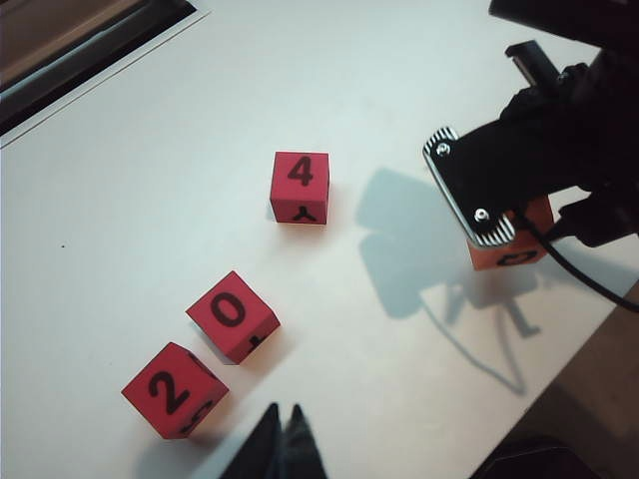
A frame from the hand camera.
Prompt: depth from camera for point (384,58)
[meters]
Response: 0.527 m

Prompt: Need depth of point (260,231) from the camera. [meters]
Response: 0.446 m

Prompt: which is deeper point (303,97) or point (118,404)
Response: point (303,97)

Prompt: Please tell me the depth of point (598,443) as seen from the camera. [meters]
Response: 1.039 m

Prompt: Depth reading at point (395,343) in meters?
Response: 0.400 m

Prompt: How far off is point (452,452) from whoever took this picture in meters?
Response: 0.365 m

